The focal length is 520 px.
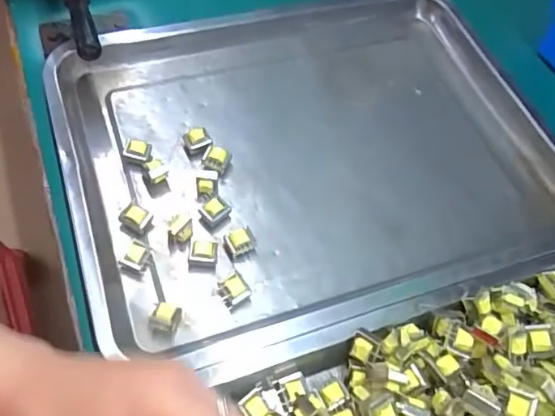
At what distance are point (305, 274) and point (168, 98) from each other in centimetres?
19.5

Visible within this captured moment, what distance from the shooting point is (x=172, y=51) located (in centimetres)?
45.6

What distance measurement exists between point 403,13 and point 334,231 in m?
0.250

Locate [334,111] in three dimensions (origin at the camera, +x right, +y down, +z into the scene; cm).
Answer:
(5.0, -8.6, 46.4)

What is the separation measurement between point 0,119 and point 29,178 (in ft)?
0.816

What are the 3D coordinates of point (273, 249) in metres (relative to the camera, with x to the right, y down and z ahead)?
(-0.003, 0.031, 0.390)

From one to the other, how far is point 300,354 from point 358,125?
21.8 centimetres

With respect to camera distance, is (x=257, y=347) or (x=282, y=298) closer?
(x=257, y=347)

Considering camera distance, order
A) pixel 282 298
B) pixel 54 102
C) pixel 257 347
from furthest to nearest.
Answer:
1. pixel 54 102
2. pixel 282 298
3. pixel 257 347

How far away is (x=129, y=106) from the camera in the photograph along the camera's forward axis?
43.7cm

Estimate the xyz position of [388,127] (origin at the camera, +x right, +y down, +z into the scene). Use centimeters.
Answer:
(9.8, -7.2, 46.8)

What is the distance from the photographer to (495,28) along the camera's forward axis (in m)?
0.737

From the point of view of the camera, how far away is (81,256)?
1.117 ft

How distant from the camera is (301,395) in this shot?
1.053 feet

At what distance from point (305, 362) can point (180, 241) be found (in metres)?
0.124

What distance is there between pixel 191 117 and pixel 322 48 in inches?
5.51

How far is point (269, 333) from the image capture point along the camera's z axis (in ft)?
1.112

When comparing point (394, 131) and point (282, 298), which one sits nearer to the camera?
point (282, 298)

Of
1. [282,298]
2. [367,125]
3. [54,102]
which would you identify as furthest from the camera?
[367,125]

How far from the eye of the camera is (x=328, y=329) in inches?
13.46

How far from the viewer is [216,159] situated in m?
0.407

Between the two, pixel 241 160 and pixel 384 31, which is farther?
pixel 384 31

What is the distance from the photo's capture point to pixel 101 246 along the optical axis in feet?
1.197
